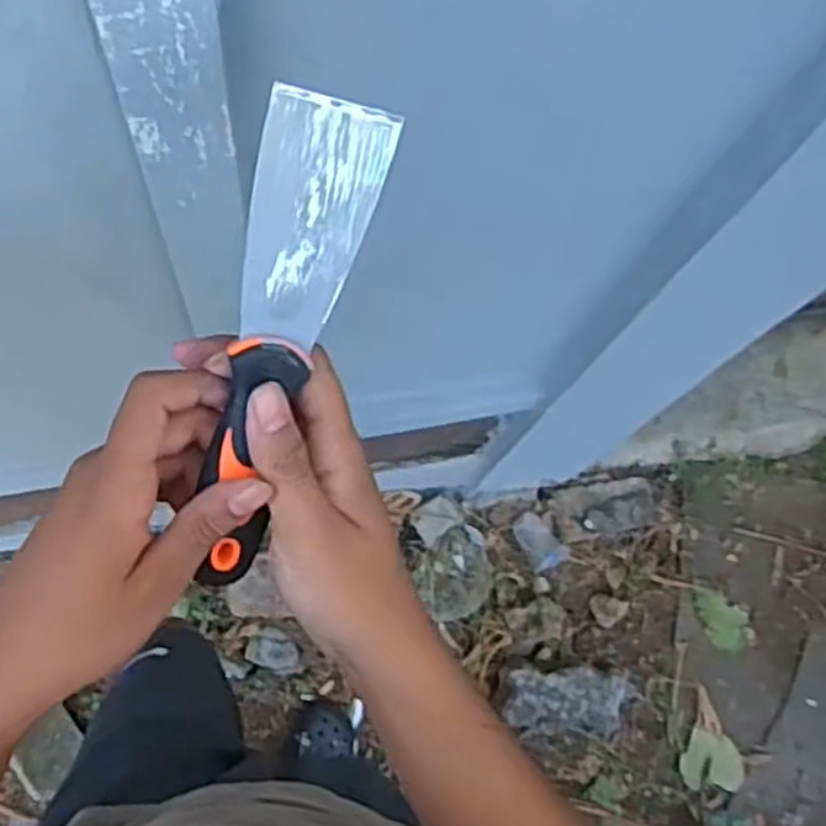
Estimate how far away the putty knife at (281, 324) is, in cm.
37.2
